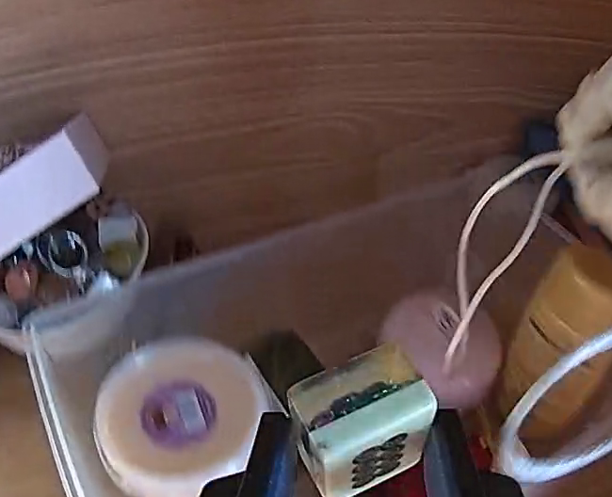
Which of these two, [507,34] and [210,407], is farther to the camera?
[507,34]

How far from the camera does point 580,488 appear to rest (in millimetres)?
227

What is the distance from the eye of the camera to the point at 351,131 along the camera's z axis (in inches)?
13.26

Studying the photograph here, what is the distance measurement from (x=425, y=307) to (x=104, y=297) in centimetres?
13.6

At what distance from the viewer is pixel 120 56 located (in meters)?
0.267

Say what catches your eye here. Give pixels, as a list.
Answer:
- small tile (362, 433)
- bin (63, 427)

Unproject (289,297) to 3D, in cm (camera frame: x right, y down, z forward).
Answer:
(-0.8, 2.2, 26.3)

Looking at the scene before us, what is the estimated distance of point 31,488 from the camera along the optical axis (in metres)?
0.219

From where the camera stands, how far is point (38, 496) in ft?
0.709

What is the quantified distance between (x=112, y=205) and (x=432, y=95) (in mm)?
198

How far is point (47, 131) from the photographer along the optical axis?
27.5cm

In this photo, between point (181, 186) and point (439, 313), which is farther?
point (181, 186)

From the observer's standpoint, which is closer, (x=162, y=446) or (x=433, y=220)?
(x=162, y=446)

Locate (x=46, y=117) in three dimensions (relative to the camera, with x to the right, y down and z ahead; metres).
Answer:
(-0.134, -0.068, 0.270)

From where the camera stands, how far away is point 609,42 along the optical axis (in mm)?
352

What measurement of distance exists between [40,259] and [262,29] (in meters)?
0.156

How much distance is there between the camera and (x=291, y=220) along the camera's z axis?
0.359 metres

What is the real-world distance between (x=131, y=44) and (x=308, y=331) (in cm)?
16.7
